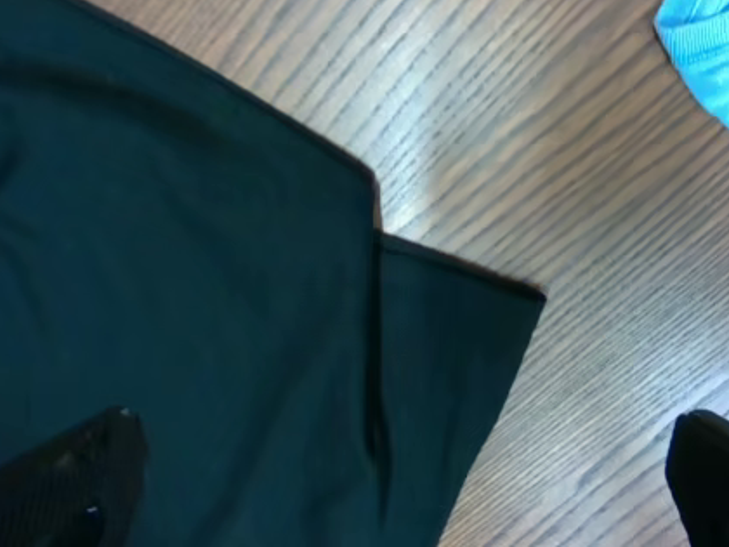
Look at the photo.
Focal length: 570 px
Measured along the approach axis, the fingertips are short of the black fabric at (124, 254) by 7.9 in.
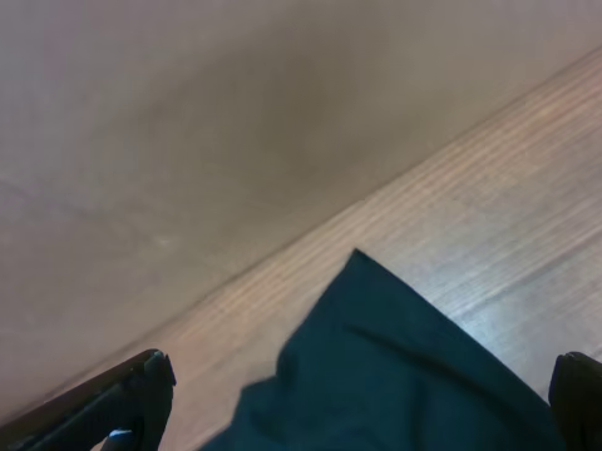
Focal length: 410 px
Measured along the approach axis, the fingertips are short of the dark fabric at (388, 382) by 8.5 in.
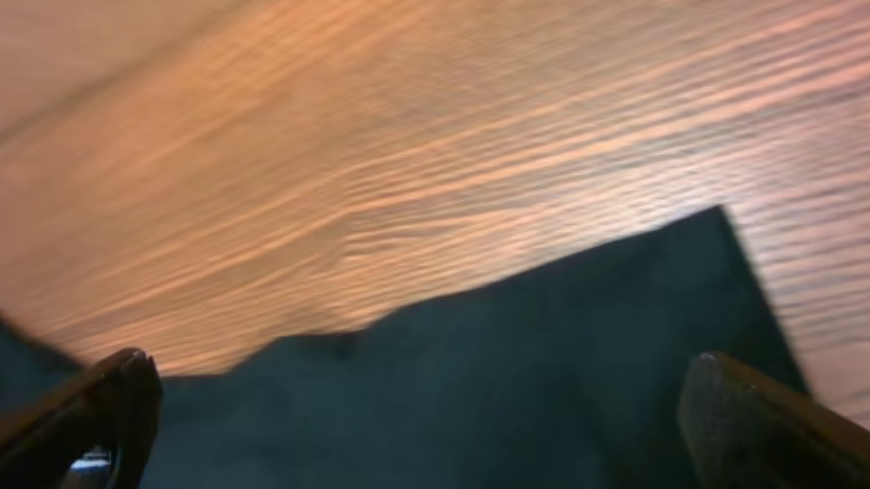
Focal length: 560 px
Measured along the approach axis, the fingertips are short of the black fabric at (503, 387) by 3.7 in.
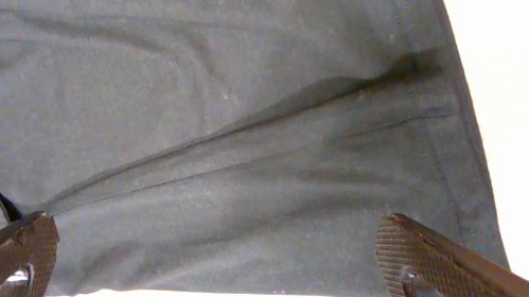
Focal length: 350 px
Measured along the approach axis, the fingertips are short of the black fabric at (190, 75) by 6.3 in.
